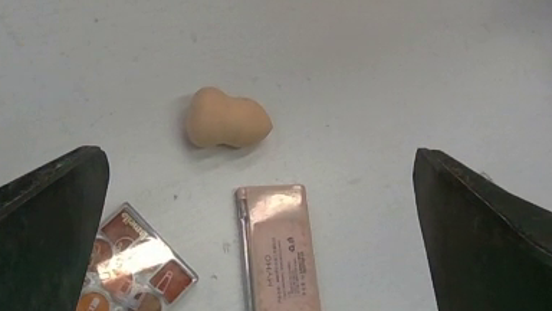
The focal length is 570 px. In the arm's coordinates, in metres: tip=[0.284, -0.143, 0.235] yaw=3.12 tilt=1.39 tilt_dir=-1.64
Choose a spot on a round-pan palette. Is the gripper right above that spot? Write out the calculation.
Round-pan palette: at (130, 282)
Spot straight below the gripper: (170, 294)
Offset right in the image: about -0.024 m
Offset up in the image: about 0.004 m
Image right, in the arm's axes = (cos(yaw), sin(yaw)) = (cos(3.12), sin(3.12)) = (-1.000, 0.022)
Image up, in the arm's axes = (-sin(yaw), cos(yaw)) = (-0.022, -1.000)
Move = offset right * image right + offset up * image up = -0.024 * (-1.000, 0.022) + 0.004 * (-0.022, -1.000) = (0.024, -0.005) m
New position = tip + move = (0.284, -0.143) + (0.024, -0.005) = (0.308, -0.148) m
Length of the move = sqrt(0.024^2 + (-0.005)^2) = 0.025 m
Lined up (within 0.02 m)? 0.025 >= 0.02, so no
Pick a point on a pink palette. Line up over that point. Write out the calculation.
Pink palette: at (282, 269)
Spot straight below the gripper: (170, 294)
Offset right in the image: about 0.067 m
Offset up in the image: about 0.016 m
Image right, in the arm's axes = (cos(yaw), sin(yaw)) = (cos(3.12), sin(3.12)) = (-1.000, 0.022)
Image up, in the arm's axes = (-sin(yaw), cos(yaw)) = (-0.022, -1.000)
Move = offset right * image right + offset up * image up = 0.067 * (-1.000, 0.022) + 0.016 * (-0.022, -1.000) = (-0.067, -0.015) m
New position = tip + move = (0.284, -0.143) + (-0.067, -0.015) = (0.217, -0.158) m
Length of the move = sqrt((-0.067)^2 + (-0.015)^2) = 0.069 m
Lined up already (within 0.02 m)? 0.069 >= 0.02, so no
